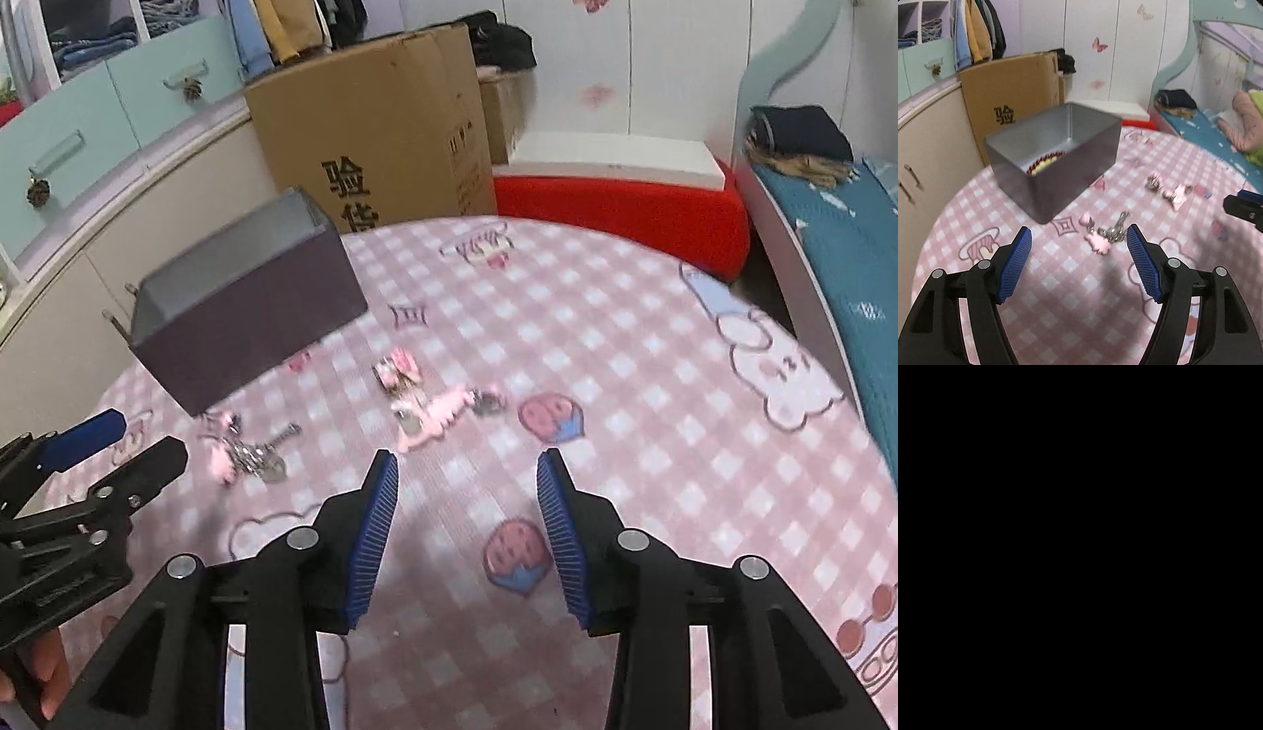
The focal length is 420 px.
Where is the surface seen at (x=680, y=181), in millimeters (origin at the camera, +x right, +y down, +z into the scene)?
(639, -512, 961)

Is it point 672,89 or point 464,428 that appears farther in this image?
point 672,89

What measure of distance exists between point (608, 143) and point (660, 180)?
0.822ft

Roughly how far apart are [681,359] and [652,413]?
4.0 cm

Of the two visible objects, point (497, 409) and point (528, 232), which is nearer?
point (497, 409)

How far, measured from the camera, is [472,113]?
858 mm

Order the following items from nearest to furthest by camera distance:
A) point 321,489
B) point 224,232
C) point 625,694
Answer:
1. point 625,694
2. point 321,489
3. point 224,232

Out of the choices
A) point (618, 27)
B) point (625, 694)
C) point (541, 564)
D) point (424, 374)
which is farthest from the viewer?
point (618, 27)

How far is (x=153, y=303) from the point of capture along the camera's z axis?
255mm

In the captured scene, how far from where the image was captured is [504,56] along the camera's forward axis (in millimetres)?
933

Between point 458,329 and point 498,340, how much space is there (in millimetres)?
26

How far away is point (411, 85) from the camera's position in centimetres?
63.8

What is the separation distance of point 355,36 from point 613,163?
2.992ft

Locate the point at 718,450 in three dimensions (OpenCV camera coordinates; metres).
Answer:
(0.121, 0.040, 0.158)

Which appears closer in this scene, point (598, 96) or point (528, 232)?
point (528, 232)

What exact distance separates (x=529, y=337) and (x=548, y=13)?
1321 millimetres

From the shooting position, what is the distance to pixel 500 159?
1115mm

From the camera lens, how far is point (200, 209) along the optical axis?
74.0cm

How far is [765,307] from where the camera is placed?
1025 millimetres

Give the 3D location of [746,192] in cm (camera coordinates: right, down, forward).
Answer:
(90.7, -52.5, 96.6)

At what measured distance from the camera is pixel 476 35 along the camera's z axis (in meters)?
0.853

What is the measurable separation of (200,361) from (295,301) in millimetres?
70

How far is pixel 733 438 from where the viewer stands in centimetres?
16.0
